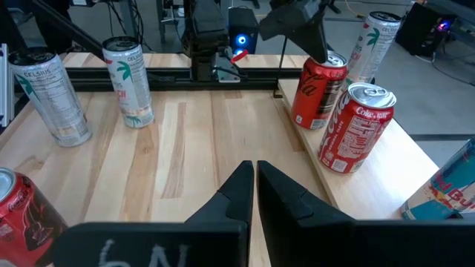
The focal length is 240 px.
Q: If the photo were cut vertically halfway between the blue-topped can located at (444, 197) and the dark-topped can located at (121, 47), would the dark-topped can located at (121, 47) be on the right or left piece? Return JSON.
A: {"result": "left"}
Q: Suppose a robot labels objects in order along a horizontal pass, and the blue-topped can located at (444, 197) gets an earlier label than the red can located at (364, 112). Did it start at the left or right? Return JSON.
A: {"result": "right"}
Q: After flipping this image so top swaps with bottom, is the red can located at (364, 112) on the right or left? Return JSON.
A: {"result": "right"}
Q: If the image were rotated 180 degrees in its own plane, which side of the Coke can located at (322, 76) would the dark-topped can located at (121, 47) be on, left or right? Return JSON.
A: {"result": "right"}
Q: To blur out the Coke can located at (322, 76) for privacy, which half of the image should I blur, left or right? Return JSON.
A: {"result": "right"}
